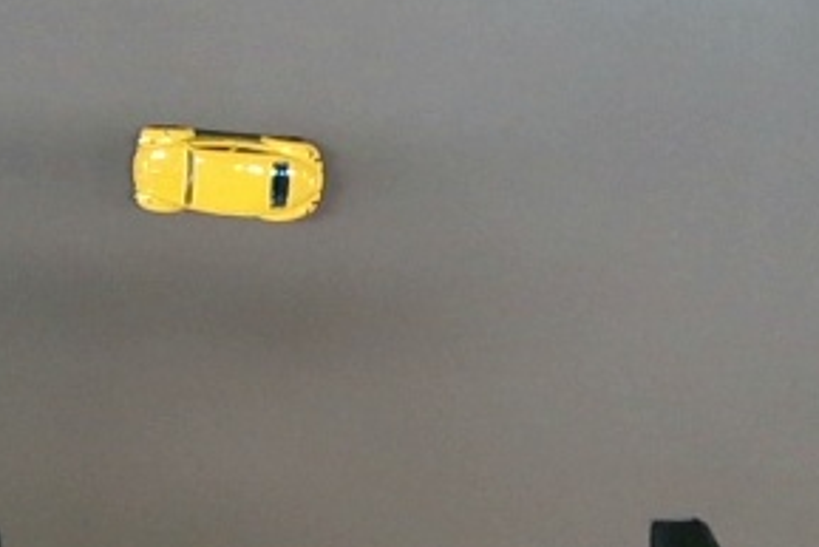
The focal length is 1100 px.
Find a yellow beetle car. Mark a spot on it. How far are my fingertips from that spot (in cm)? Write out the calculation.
Where the fingertips would meet: at (331, 539), depth ≈ 16.4 cm
Yellow beetle car: at (185, 171), depth ≈ 59.3 cm
Ahead = object depth - fingertip depth = 59.3 - 16.4 = 42.9 cm
Right of the fingertips ≈ -10.7 cm
Down from the fingertips ≈ -4.3 cm
Distance = sqrt(ahead^2 + right^2 + down^2) = sqrt(42.9^2 + (-10.7)^2 + (-4.3)^2) = 44.4 cm
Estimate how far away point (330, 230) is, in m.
0.632
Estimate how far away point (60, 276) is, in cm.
64.7
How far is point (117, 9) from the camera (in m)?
0.622
